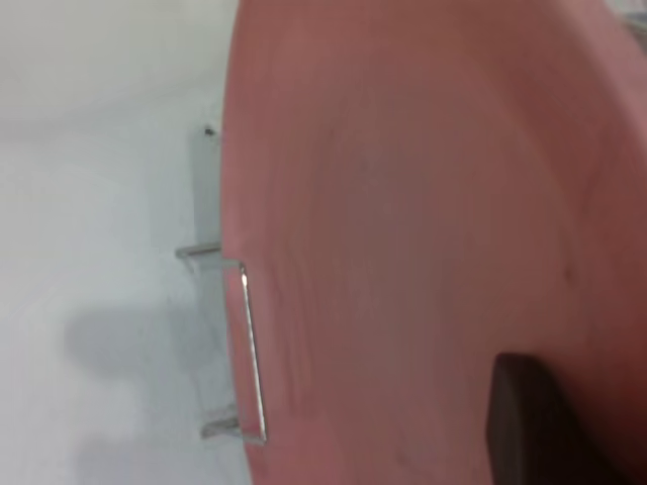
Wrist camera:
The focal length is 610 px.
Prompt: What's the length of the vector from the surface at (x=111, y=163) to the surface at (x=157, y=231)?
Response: 3.8 centimeters

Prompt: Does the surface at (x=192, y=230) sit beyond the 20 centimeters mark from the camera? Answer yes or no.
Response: yes

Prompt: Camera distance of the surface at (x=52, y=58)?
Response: 28.8 centimeters

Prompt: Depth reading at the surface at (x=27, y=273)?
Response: 27.3 centimeters

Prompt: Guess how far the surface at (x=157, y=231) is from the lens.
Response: 29.5 centimeters

